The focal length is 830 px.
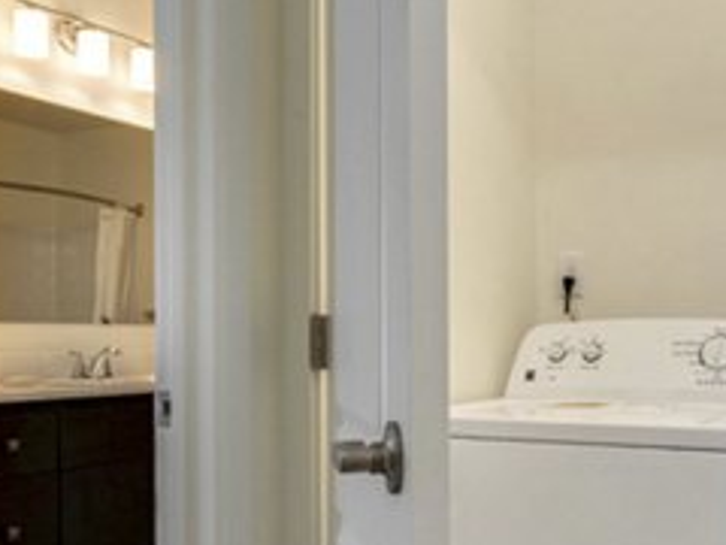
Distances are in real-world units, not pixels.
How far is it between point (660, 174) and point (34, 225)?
7.12 ft

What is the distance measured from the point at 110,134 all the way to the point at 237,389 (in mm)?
2254

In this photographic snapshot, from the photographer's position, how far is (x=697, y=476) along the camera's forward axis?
1.25 m

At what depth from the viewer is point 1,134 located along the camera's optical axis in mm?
3132

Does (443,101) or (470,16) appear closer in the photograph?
(443,101)

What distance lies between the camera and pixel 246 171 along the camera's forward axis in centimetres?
134

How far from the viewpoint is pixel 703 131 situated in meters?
2.05

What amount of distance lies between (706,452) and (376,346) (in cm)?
72

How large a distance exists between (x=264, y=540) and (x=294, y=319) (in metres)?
0.35

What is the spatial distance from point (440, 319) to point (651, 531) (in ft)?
2.56

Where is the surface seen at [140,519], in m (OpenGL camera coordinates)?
(-0.68, -0.78, -2.65)

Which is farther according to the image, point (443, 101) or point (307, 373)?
point (307, 373)

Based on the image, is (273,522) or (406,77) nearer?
(406,77)

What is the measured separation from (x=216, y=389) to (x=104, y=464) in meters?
1.47

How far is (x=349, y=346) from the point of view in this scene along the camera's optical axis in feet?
3.20

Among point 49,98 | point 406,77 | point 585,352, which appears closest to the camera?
point 406,77

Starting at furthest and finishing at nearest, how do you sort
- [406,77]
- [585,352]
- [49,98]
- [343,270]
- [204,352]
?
1. [49,98]
2. [585,352]
3. [204,352]
4. [343,270]
5. [406,77]

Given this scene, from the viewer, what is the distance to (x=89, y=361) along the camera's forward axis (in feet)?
10.4

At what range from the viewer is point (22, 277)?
3.09 m

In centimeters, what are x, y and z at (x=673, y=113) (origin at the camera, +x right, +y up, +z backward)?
(79, 40, -210)

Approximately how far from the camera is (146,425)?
2725 millimetres

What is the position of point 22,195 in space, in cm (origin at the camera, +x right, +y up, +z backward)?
(-114, 23, -316)

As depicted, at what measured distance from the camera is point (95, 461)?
255 centimetres
